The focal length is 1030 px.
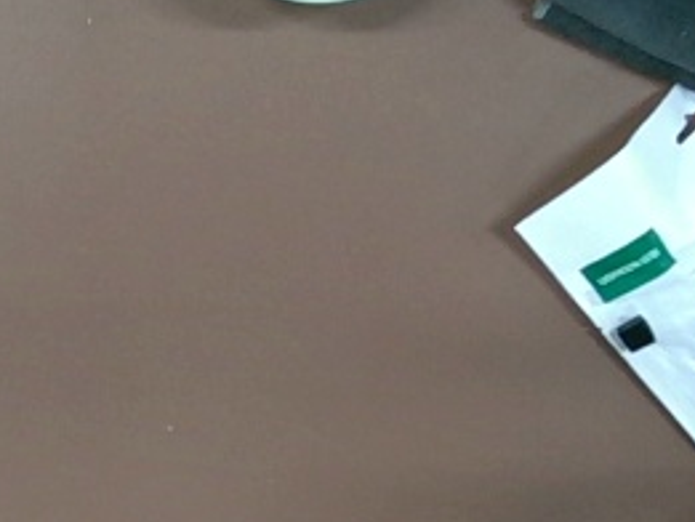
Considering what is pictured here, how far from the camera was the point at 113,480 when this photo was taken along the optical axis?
21.65 inches

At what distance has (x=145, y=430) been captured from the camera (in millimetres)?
548

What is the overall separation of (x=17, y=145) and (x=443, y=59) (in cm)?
21.9

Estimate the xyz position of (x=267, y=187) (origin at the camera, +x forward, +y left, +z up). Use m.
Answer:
(0.538, 0.042, 0.037)

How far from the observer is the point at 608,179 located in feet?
1.806

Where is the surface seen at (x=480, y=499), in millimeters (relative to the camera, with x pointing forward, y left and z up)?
(576, -73, -132)

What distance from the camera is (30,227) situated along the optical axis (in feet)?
1.725

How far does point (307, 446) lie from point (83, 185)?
18.4cm

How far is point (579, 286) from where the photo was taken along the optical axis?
55.8 centimetres

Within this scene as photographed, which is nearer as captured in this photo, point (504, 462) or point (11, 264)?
point (11, 264)

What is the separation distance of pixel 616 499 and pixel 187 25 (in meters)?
0.343

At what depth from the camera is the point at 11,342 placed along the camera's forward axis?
20.98 inches

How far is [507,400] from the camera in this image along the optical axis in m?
0.569

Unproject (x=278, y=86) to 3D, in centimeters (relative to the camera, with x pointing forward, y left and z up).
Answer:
(53.2, 3.6, 8.7)

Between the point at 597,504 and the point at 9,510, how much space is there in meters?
0.327

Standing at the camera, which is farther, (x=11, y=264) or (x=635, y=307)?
(x=635, y=307)

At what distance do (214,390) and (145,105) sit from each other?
0.503ft

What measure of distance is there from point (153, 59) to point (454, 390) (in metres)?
0.234

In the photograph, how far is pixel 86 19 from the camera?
0.515 metres

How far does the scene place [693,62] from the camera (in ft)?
1.763
